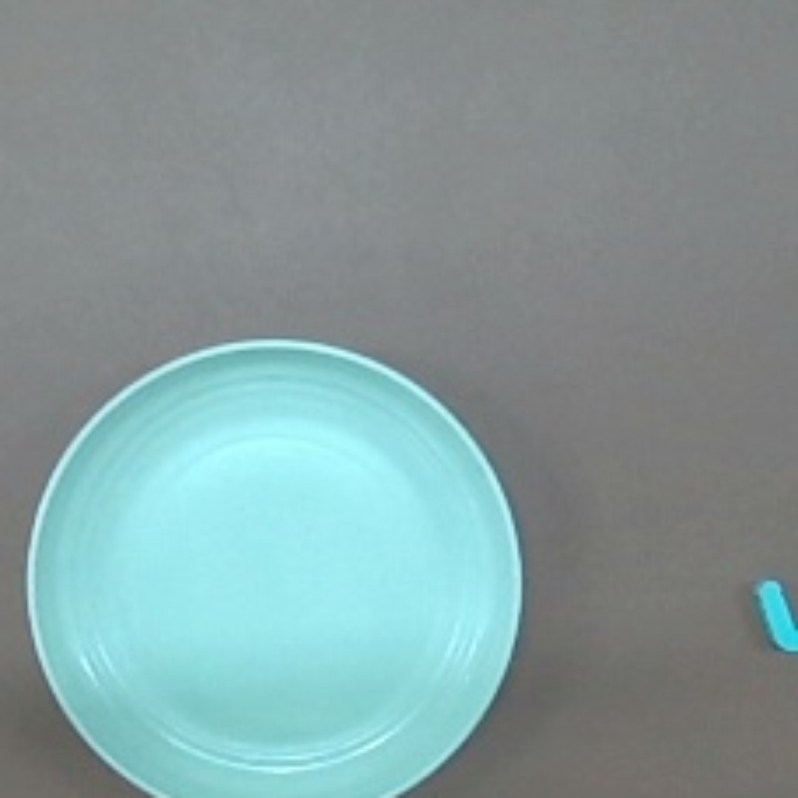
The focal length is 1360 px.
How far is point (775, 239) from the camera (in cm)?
54.3
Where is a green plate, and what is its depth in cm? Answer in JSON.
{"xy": [278, 554], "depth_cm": 56.3}
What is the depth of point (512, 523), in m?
0.564
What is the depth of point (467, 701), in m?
0.553
